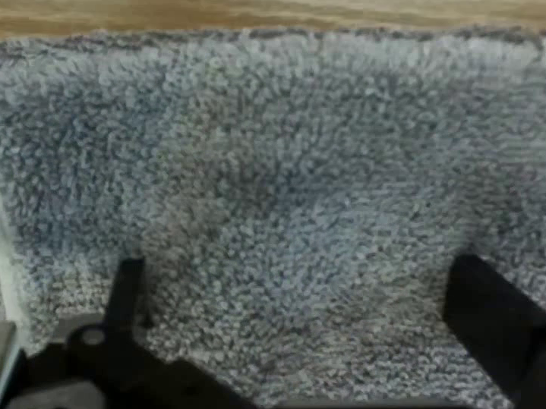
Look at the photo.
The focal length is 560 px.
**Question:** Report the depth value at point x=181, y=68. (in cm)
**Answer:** 14.8 centimeters, roughly.

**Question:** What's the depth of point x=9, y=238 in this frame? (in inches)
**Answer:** 6.1 inches from the camera.

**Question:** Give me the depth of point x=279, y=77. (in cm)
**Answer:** About 15.1 centimeters.

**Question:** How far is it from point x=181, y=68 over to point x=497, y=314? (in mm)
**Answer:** That's roughly 100 millimeters.

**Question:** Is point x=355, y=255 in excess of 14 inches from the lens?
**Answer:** No.

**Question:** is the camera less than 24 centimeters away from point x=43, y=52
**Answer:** Yes.

